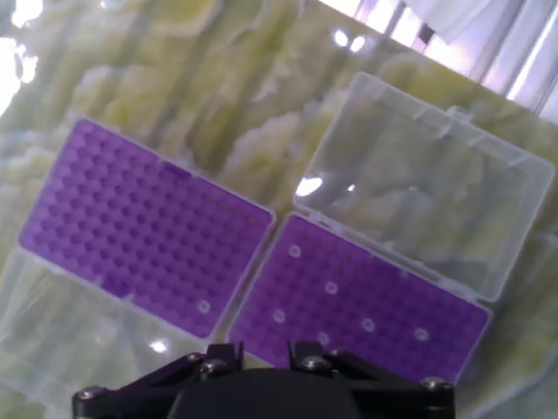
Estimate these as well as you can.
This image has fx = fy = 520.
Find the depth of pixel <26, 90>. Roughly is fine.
Around 33 centimetres.
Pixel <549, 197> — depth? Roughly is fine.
That's 32 centimetres.
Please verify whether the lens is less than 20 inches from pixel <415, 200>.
Yes.
